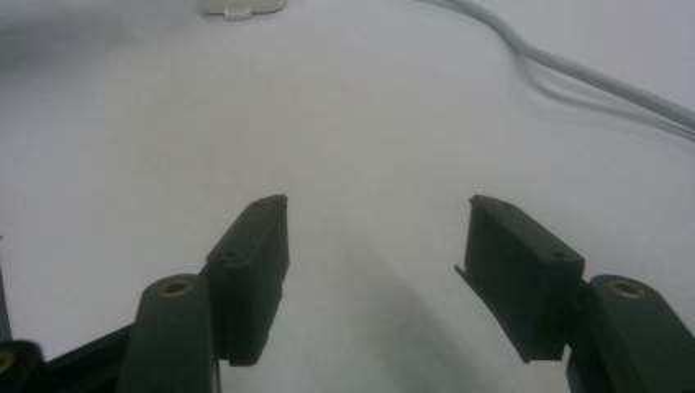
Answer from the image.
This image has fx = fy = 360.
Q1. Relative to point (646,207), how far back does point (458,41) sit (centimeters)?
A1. 9.7 centimeters

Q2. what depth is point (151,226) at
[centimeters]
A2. 19.2 centimeters

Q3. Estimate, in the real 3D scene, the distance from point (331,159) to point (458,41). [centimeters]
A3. 15.4 centimeters

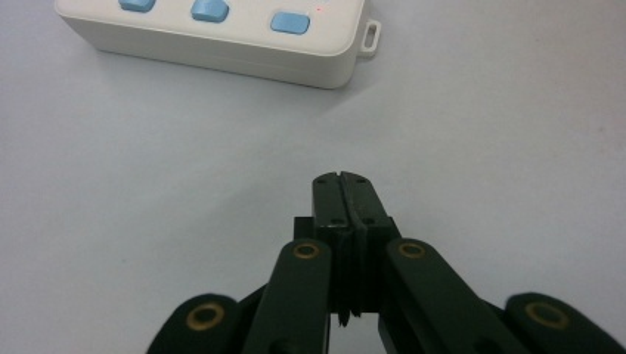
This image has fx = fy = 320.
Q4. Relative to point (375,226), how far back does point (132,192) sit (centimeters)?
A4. 8.6 centimeters

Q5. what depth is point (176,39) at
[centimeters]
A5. 16.4 centimeters

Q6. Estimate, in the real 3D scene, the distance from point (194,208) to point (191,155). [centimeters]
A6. 2.9 centimeters

